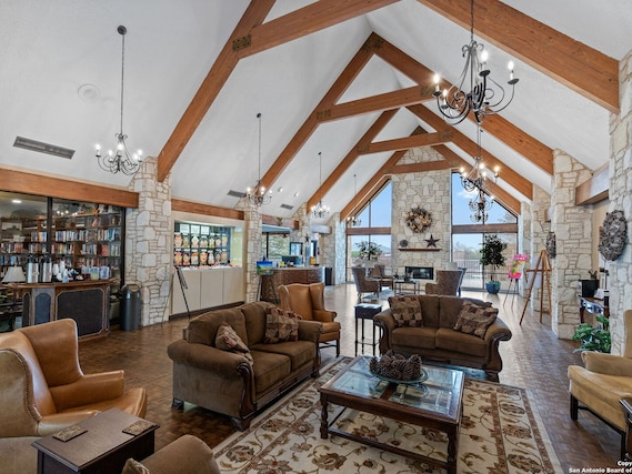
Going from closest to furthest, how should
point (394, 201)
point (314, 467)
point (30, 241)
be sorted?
1. point (314, 467)
2. point (30, 241)
3. point (394, 201)

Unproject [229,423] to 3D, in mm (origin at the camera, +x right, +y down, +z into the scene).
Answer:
(-805, 1725, 2997)

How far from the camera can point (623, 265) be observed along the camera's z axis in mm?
3626

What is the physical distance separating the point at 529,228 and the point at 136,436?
37.5 ft

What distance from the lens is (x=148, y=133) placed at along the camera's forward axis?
6.10 metres

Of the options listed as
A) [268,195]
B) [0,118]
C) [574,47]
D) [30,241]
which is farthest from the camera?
[268,195]

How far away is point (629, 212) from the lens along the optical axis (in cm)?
346

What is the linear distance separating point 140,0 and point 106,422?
5.11m

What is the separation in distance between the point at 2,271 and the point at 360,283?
801cm

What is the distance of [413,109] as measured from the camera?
31.7 feet

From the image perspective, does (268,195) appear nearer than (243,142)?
No

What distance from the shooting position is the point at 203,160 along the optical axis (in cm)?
734

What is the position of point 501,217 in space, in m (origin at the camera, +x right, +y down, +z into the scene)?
(6.82, -0.74, 12.17)

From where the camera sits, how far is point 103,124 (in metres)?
5.42

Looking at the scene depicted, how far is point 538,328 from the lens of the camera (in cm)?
684

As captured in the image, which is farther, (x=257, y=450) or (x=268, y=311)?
(x=268, y=311)

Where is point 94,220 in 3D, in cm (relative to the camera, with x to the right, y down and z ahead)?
(-459, -35, 665)

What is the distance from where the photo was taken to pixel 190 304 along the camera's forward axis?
301 inches

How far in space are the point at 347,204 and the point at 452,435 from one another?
39.7 feet

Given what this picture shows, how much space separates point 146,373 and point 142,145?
14.1ft

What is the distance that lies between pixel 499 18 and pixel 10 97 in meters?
6.26

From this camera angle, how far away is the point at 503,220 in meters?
12.1

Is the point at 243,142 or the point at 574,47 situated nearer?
the point at 574,47
